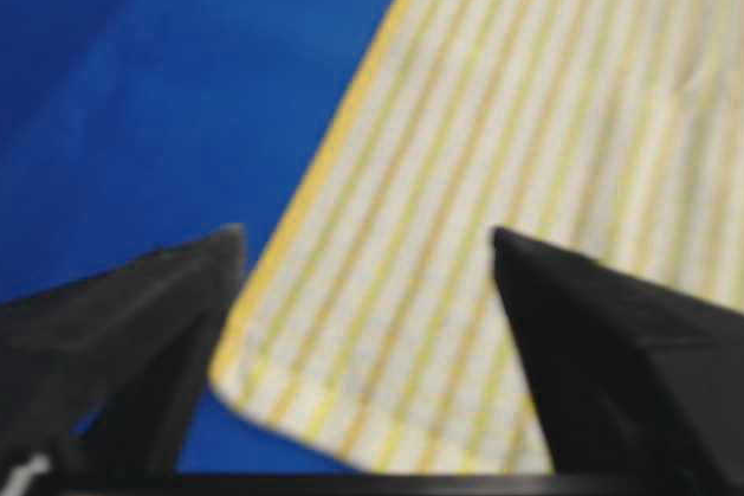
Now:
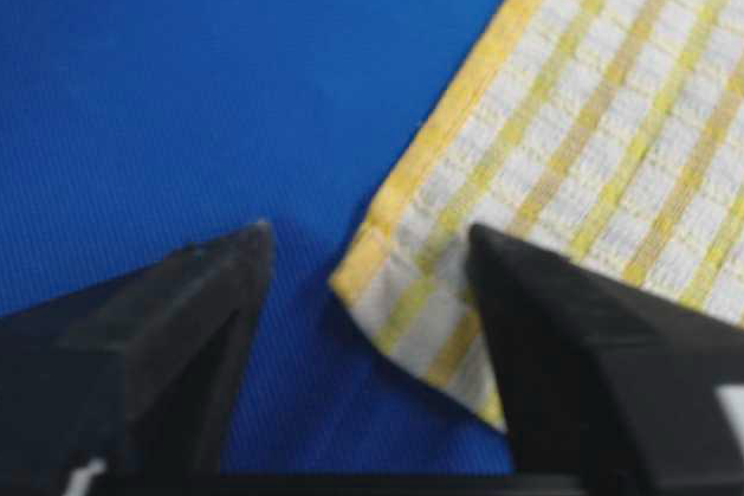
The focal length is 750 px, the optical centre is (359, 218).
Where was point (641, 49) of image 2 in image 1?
[377, 217]
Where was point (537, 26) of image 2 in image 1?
[314, 211]
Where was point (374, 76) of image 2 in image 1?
hidden
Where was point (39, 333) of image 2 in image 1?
on the gripper
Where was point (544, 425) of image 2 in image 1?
on the gripper
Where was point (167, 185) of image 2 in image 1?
hidden
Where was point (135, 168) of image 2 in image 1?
hidden
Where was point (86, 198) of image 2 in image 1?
hidden
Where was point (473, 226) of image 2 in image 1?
on the gripper
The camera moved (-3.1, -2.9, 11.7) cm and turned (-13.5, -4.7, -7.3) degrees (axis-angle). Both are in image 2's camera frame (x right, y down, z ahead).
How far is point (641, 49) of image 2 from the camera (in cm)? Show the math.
In image 1: (377, 217)
Lens distortion: small
Corrected for the turn = (377, 217) rotated by (13.5, 4.7, 7.3) degrees = (452, 43)
Shift in x = 452 − 641 = -189 px
Pixels from centre = 452 − 359 = 93 px
Depth = (focal length × move right − pixels from centre × move ahead) ÷ shift = (750 × (-3.1) − 93 × 11.7) ÷ (-189) = (-2325 − 1088.1) ÷ (-189) = -3413.1 ÷ (-189) = 18.1 cm
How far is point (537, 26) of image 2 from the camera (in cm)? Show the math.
In image 1: (314, 211)
Lens distortion: small
Corrected for the turn = (314, 211) rotated by (13.5, 4.7, 7.3) degrees = (388, 29)
Shift in x = 388 − 537 = -149 px
Pixels from centre = 388 − 359 = 29 px
Depth = (focal length × move right − pixels from centre × move ahead) ÷ shift = (750 × (-3.1) − 29 × 11.7) ÷ (-149) = (-2325 − 339.3) ÷ (-149) = -2664.3 ÷ (-149) = 17.9 cm
